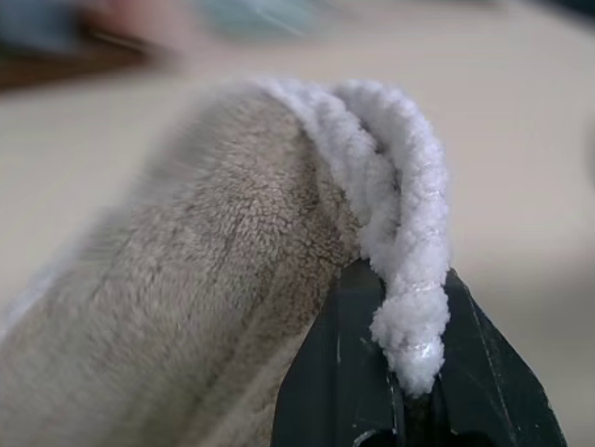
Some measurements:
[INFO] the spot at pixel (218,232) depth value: 4 in.
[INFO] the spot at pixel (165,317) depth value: 4 in.
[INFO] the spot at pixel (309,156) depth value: 4 in.
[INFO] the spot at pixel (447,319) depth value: 3 in.
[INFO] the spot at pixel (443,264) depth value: 3 in.
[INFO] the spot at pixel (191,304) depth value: 4 in.
